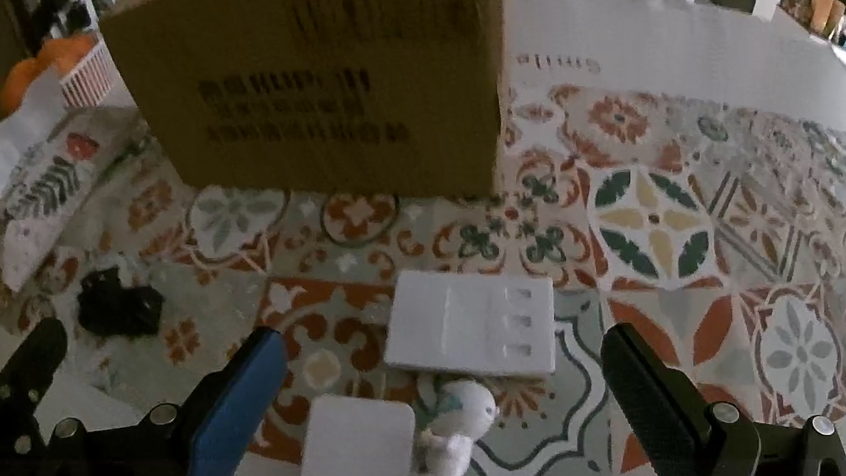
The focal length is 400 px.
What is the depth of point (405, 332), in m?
0.173
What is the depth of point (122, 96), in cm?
38.6
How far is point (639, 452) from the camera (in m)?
0.143
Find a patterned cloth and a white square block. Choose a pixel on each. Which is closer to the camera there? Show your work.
Patterned cloth: pixel (780, 259), depth ≈ 19.6 cm
White square block: pixel (452, 320), depth ≈ 17.5 cm
Depths: 17.5 < 19.6
Closer: white square block
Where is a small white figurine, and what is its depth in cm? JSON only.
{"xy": [466, 411], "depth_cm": 14.1}
